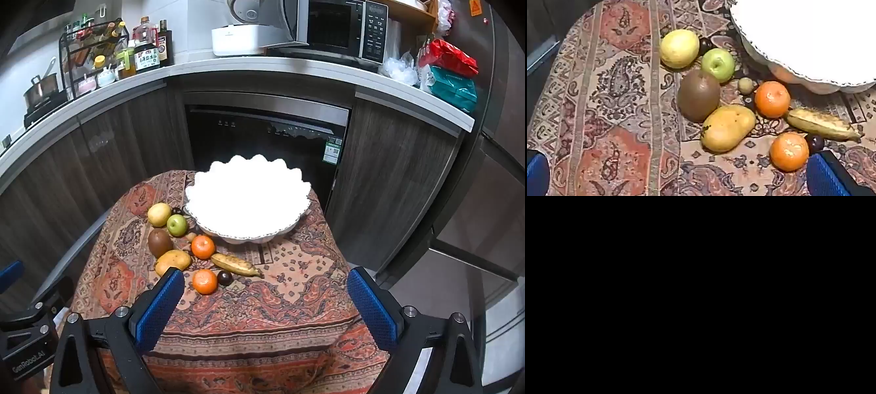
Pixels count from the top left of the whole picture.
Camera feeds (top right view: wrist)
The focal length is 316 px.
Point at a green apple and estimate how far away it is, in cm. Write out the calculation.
Location: (717, 65)
Edges: (704, 53), (733, 75)
Span in the image = √((733 - 704)² + (75 - 53)²) = 36 px
Real span ≈ 4.9 cm
Depth = focal length · real span / span in the image = 316 · 4.9 / 36 = 43.0 cm
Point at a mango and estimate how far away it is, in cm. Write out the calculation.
Location: (727, 127)
Edges: (712, 113), (740, 142)
Span in the image = √((740 - 712)² + (142 - 113)²) = 40 px
Real span ≈ 4.8 cm
Depth = focal length · real span / span in the image = 316 · 4.8 / 40 = 37.9 cm
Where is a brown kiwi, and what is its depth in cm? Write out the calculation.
Location: (699, 95)
Edges: (680, 111), (714, 78)
Span in the image = √((714 - 680)² + (111 - 78)²) = 47 px
Real span ≈ 5.9 cm
Depth = focal length · real span / span in the image = 316 · 5.9 / 47 = 39.7 cm
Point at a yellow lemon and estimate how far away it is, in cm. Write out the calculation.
Location: (680, 49)
Edges: (679, 29), (679, 70)
Span in the image = 70 - 29 = 41 px
Real span ≈ 5.9 cm
Depth = focal length · real span / span in the image = 316 · 5.9 / 41 = 45.5 cm
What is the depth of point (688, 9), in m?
0.569
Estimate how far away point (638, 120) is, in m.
0.409
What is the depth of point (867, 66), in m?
0.429
